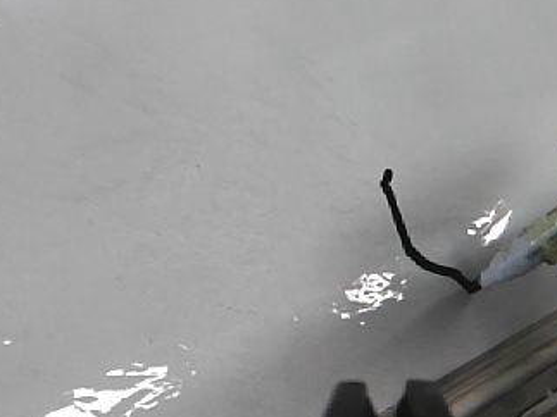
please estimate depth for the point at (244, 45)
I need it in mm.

325 millimeters

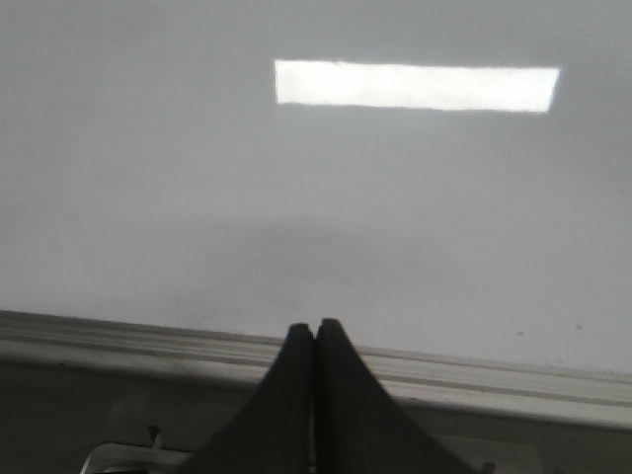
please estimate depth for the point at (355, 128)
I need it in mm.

203 millimeters

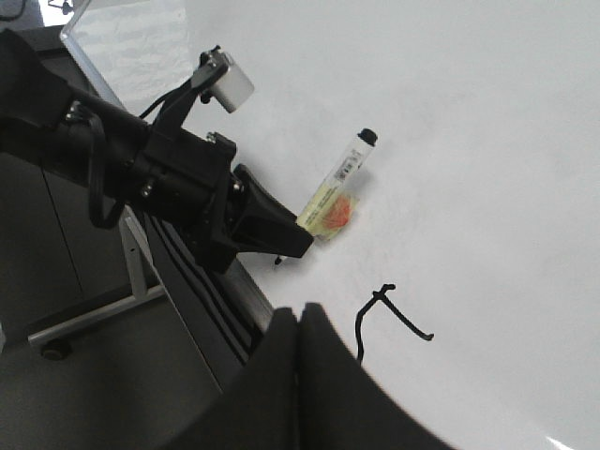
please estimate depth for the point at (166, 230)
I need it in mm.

671 millimeters

